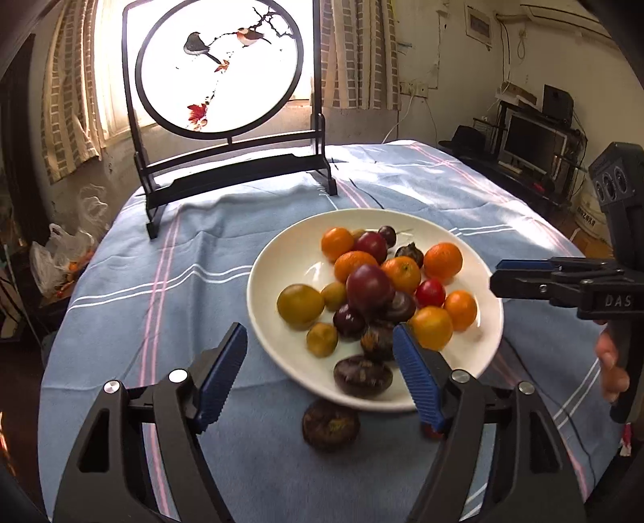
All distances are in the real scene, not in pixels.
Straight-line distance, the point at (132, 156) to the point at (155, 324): 108.5cm.
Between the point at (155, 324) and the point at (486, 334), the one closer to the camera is the point at (486, 334).
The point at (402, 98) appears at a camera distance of 103.8cm.
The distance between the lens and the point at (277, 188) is 47.3cm.
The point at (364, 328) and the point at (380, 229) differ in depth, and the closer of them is the point at (364, 328).
